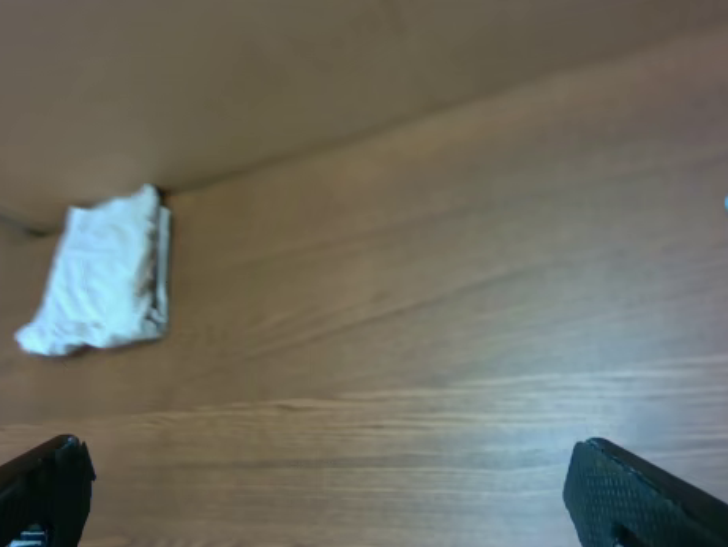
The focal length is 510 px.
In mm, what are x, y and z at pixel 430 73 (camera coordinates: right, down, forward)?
(83, -252, 654)

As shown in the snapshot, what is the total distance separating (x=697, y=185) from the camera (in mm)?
544

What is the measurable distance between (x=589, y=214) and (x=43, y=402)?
874mm

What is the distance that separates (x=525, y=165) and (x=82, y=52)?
550 millimetres

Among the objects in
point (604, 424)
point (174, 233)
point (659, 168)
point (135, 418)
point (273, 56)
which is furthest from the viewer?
point (174, 233)

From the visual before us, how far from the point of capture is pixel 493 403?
1.784ft

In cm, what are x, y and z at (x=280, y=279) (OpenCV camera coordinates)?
(-11.9, 0.8, 71.8)

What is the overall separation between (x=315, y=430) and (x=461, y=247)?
0.924ft

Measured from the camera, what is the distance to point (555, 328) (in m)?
0.55

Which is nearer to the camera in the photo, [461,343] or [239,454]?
[461,343]

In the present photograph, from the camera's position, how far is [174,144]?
0.76 meters

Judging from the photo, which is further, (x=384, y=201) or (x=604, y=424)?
(x=384, y=201)

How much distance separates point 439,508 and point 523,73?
1.716 feet

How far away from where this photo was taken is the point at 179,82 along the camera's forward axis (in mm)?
647

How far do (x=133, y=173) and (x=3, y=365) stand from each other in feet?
1.49

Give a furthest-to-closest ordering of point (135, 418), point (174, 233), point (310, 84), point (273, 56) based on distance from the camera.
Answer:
point (174, 233) > point (135, 418) > point (310, 84) > point (273, 56)

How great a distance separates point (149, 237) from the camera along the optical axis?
794 mm

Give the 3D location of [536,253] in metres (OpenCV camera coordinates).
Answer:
(0.191, -0.022, 0.586)

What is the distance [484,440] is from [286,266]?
1.147 feet

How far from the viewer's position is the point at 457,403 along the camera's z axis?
1.832ft

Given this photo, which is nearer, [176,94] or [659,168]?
[659,168]

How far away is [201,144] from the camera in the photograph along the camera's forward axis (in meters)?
0.77

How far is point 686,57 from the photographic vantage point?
0.60 meters
